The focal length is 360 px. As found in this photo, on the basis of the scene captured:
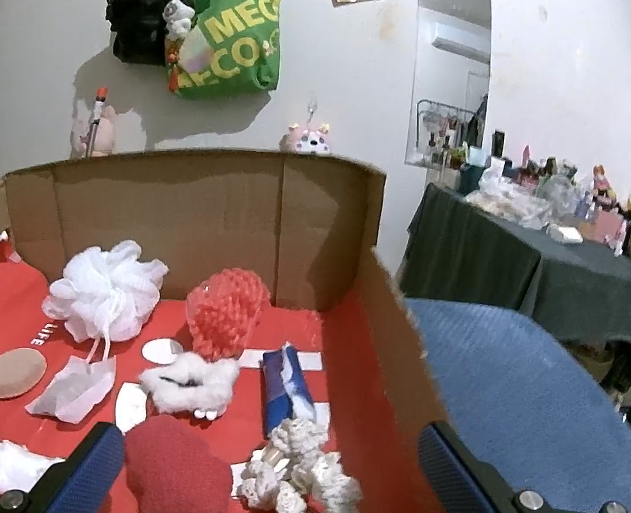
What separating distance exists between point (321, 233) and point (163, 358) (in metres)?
0.16

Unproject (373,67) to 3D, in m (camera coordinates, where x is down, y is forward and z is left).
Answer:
(-0.638, 1.068, -0.207)

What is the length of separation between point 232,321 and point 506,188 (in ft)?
2.94

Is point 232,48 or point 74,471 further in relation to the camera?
point 232,48

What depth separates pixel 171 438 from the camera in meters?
0.14

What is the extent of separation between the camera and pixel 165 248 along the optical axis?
293mm

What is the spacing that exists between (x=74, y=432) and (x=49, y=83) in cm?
140.6

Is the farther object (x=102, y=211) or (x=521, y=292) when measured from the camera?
(x=521, y=292)

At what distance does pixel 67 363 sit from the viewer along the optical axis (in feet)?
0.64

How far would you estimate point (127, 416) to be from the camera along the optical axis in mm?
175

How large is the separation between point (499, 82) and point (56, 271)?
140.8 centimetres

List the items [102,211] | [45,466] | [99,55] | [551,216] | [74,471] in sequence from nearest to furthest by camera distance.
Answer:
1. [74,471]
2. [45,466]
3. [102,211]
4. [551,216]
5. [99,55]

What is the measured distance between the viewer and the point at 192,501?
0.11 metres

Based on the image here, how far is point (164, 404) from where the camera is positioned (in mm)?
171

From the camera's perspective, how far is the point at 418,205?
1.25 meters

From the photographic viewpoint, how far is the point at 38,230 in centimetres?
27.2

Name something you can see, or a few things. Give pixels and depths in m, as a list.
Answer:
- cream crochet scrunchie (304, 486): 0.123 m
- red plush cushion (176, 480): 0.118 m
- white bath pouf (109, 291): 0.225 m

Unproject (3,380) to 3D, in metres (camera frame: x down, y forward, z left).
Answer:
(0.077, 0.169, 0.219)
